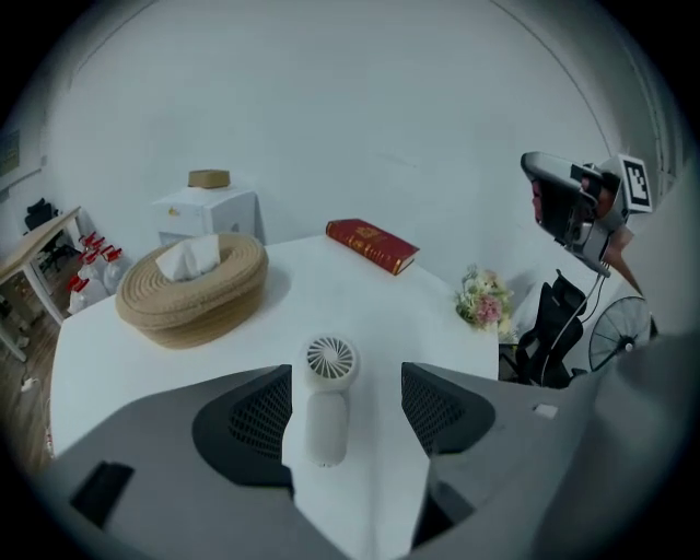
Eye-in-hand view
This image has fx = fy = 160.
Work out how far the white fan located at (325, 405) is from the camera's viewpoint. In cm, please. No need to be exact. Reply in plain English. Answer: About 17 cm.
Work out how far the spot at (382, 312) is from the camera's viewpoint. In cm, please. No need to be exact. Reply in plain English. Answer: About 32 cm.
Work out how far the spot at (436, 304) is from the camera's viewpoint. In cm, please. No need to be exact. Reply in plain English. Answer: About 39 cm.
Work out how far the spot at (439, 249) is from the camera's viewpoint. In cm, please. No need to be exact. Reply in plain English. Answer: About 76 cm.
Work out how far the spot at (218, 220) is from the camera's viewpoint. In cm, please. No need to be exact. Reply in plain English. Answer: About 41 cm.
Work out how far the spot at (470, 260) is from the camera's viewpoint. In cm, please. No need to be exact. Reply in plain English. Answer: About 80 cm.
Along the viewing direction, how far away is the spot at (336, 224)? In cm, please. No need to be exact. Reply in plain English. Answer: The spot at (336, 224) sits about 52 cm away.
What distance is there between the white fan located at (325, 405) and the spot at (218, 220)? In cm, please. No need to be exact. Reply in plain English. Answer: 55 cm
